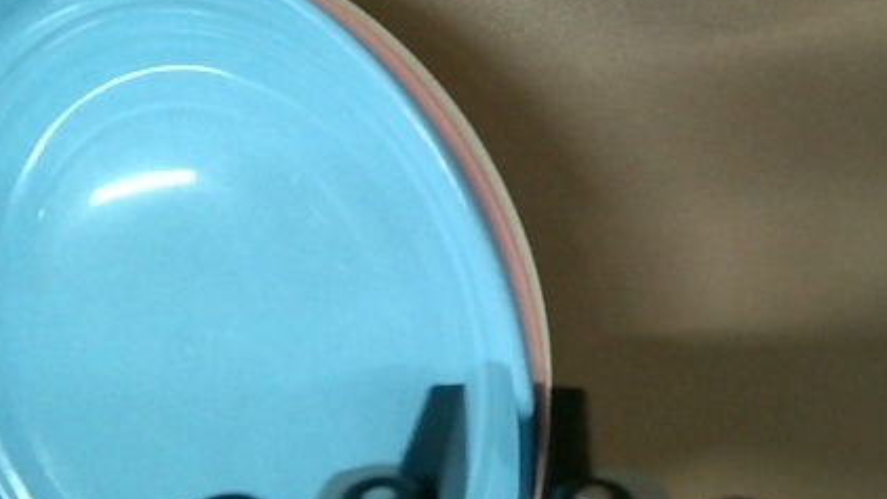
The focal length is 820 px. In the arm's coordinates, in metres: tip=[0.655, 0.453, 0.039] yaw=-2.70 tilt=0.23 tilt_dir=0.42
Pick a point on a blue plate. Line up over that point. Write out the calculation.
Blue plate: at (194, 255)
Going straight down, the gripper lands at: (515, 430)
Gap right in the image ≈ -0.085 m
Gap up in the image ≈ 0.029 m
Image right, in the arm's axes = (cos(yaw), sin(yaw)) = (cos(-2.70), sin(-2.70)) = (-0.904, -0.427)
Image up, in the arm's axes = (-sin(yaw), cos(yaw)) = (0.427, -0.904)
Move = gap right × image right + gap up × image up = -0.085 × (-0.904, -0.427) + 0.029 × (0.427, -0.904) = (0.089, 0.010) m
New position = tip + move = (0.655, 0.453) + (0.089, 0.010) = (0.744, 0.463) m
Distance to move = √(0.089² + 0.010²) = 0.090 m
Already lined up (within 0.02 m)? 0.090 ≥ 0.02, so no
